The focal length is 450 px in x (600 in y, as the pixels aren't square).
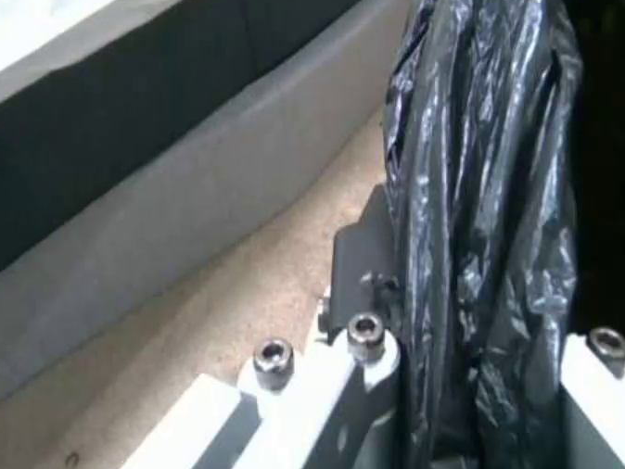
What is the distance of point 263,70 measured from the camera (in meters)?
0.69

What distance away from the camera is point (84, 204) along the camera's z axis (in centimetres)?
53.7

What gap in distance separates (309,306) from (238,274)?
4.87 inches

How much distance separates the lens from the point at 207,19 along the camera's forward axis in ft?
1.91

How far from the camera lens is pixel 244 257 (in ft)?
2.31

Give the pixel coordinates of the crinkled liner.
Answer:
(485, 189)

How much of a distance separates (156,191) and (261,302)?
0.581 feet

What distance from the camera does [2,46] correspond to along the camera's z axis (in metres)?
0.39

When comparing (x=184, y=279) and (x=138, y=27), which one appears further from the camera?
(x=184, y=279)

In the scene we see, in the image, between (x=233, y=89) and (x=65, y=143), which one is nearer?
(x=65, y=143)

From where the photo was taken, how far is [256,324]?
2.004 ft

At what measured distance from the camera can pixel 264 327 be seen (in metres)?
0.60

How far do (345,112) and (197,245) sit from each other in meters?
0.33

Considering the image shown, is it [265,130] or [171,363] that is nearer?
[171,363]

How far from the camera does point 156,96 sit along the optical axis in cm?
56.1

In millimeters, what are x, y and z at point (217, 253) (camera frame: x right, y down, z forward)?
(-145, 22, 716)

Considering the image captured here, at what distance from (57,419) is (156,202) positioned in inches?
9.00

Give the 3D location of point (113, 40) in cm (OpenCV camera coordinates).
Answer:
(-21.1, -15.6, 49.4)
